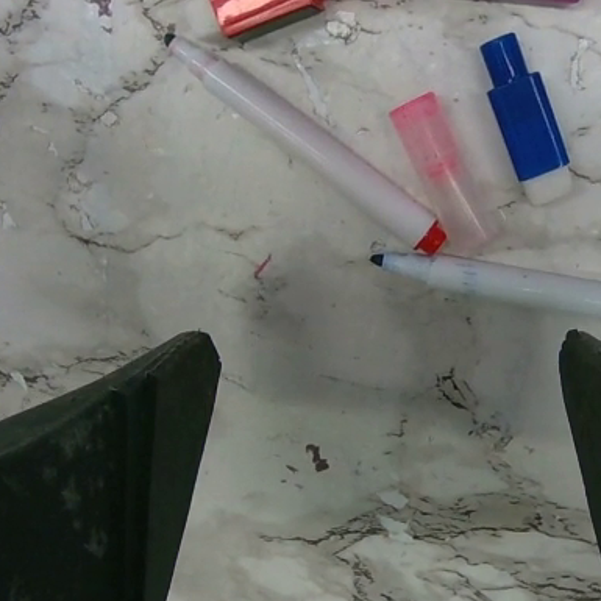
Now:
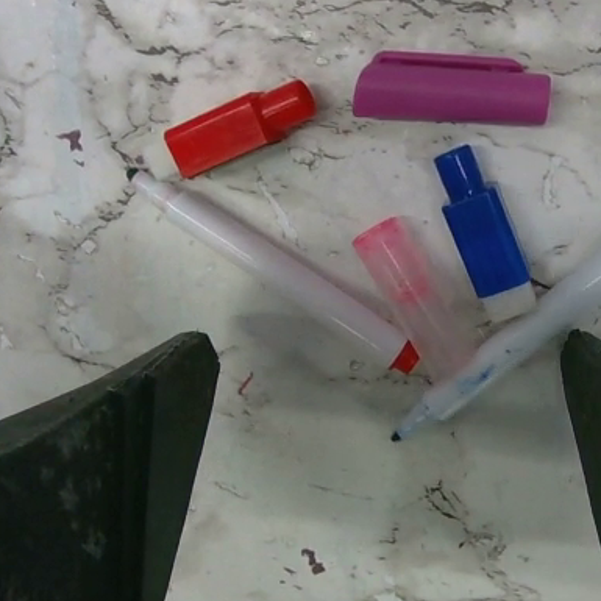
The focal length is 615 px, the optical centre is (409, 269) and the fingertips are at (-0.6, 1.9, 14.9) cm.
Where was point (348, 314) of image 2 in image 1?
[376, 194]
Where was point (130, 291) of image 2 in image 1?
[149, 167]
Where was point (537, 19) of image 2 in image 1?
out of view
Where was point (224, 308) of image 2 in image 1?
[246, 186]
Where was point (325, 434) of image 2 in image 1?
[339, 320]
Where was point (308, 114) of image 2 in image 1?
out of view
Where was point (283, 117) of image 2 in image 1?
out of view
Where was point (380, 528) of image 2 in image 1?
[388, 420]
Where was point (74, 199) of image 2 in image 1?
[97, 67]
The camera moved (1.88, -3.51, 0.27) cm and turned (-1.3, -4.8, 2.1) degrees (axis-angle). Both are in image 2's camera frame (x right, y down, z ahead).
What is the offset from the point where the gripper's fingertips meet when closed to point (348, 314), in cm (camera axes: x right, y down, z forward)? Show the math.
In image 1: (376, 194)
Lens distortion: small
Without the rotation = (376, 194) rotated by (1.3, 4.8, -2.1) degrees = (425, 180)
Parallax in y = 180 - 314 = -134 px
Pixels from centre = 180 - 269 = -89 px
Depth = (focal length · move down - pixels from centre · move ahead) / parallax = (615 · (-3.51) - (-89) · 0.27) / (-134) = (-2158.65 - (-24.03)) / (-134) = -2134.62 / (-134) = 15.9 cm
Right of the camera = (x - centre x) · depth / focal length = (348 - 409) · 15.9 / 615 = -1.6 cm
Down from the camera = (y - centre y) · depth / focal length = (314 - 269) · 15.9 / 615 = 1.2 cm
Offset = (right, down, depth) - fingertips = (-1.6, 1.2, 15.9) - (-0.6, 1.9, 14.9) = (-1.0, -0.7, 1.0) cm
Would the fingertips close on that exact spot? maybe
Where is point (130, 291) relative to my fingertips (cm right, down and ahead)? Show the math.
In image 1: (149, 167)
Lens distortion: small
Without the rotation = (149, 167) rotated by (1.3, 4.8, -2.1) degrees = (203, 164)
Parallax in y = 164 - 291 = -127 px
Pixels from centre = 164 - 269 = -105 px
Depth = (focal length · move down - pixels from centre · move ahead) / parallax = (615 · (-3.51) - (-105) · 0.27) / (-127) = (-2158.65 - (-28.35)) / (-127) = -2130.3 / (-127) = 16.8 cm
Right of the camera = (x - centre x) · depth / focal length = (130 - 409) · 16.8 / 615 = -7.6 cm
Down from the camera = (y - centre y) · depth / focal length = (291 - 269) · 16.8 / 615 = 0.6 cm
Offset = (right, down, depth) - fingertips = (-7.6, 0.6, 16.8) - (-0.6, 1.9, 14.9) = (-7.0, -1.3, 1.9) cm
Would the fingertips close on that exact spot? no
